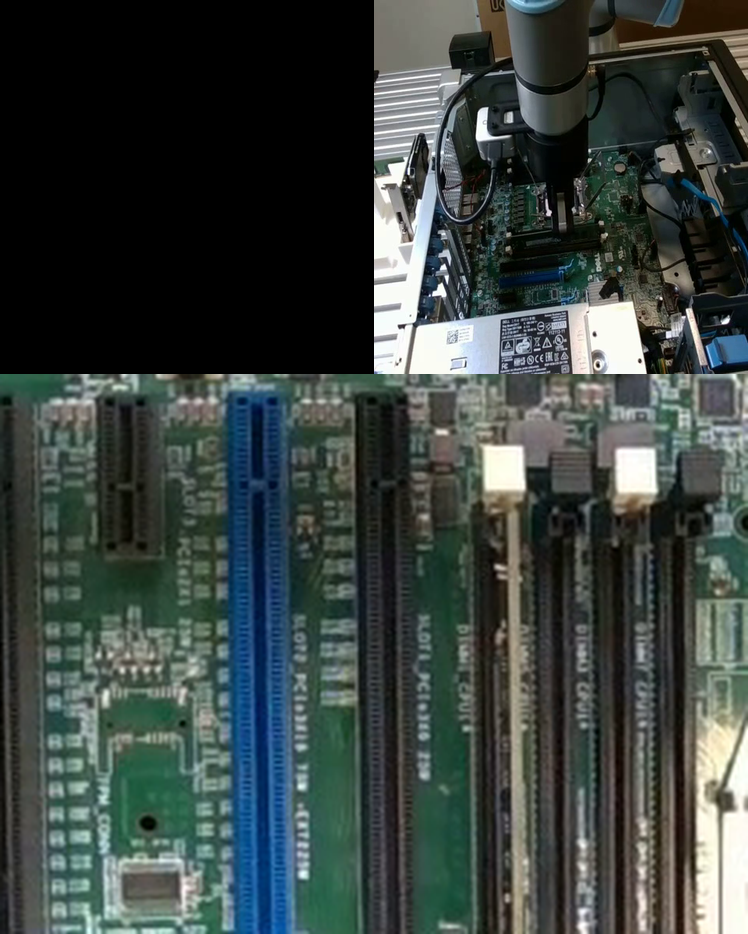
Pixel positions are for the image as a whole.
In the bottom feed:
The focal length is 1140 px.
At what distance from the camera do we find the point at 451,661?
0.19 m

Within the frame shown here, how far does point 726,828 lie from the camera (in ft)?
0.64

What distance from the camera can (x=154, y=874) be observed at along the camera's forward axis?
19.4 centimetres

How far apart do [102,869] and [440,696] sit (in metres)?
0.06

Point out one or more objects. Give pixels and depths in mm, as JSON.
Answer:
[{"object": "ram", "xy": [515, 776], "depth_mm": 192}, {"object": "white clip", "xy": [510, 470], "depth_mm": 173}]

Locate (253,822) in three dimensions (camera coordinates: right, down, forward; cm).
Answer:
(-1.9, 2.7, 18.6)

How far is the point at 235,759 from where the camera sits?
18.7 centimetres

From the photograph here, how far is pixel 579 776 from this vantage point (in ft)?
0.64

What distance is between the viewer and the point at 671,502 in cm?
18.1

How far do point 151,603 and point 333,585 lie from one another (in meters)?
0.03

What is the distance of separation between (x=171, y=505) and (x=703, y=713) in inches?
3.83

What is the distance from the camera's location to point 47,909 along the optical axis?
7.62 inches

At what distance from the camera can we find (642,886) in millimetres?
195

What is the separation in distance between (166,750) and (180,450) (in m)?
0.05

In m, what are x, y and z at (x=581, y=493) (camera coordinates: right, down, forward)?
(0.033, -0.025, 0.175)
